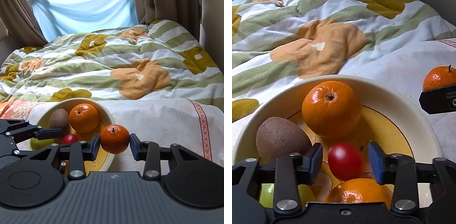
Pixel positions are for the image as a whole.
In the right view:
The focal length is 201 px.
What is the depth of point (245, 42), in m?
0.600
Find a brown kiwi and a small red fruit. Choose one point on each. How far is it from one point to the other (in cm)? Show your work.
Brown kiwi: pixel (281, 138), depth: about 17.5 cm
Small red fruit: pixel (345, 161), depth: about 17.1 cm
Gap in the image plane: about 6.2 cm
Depth gap = 17.5 - 17.1 = 0.4 cm
Straight-line distance = sqrt(gap in the image plane^2 + depth gap^2) = sqrt(6.2^2 + 0.4^2) = 6.2 cm
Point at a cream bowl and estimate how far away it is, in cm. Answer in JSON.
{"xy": [403, 98], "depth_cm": 20.3}
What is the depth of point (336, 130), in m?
0.188
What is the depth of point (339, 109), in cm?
18.4
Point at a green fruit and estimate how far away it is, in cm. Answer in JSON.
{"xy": [267, 193], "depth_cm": 12.8}
